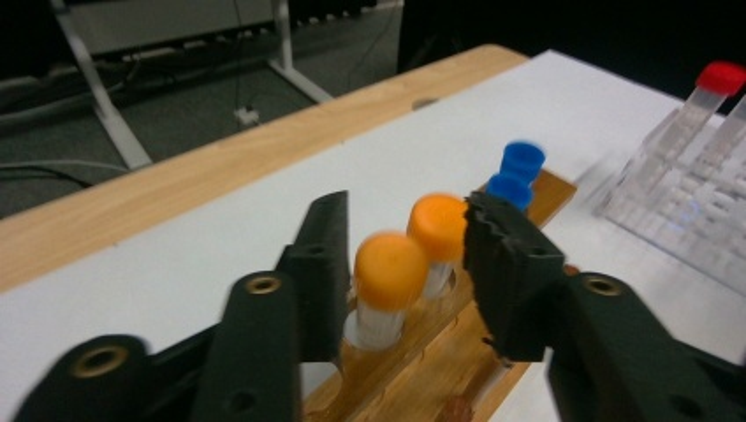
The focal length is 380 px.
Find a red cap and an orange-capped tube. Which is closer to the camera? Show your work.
Red cap: pixel (722, 80), depth ≈ 22.3 cm
Orange-capped tube: pixel (389, 257), depth ≈ 9.0 cm
Comparison: 9.0 < 22.3
Closer to the camera: orange-capped tube
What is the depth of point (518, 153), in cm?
15.6
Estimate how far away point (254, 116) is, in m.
1.465
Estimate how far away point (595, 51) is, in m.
1.003
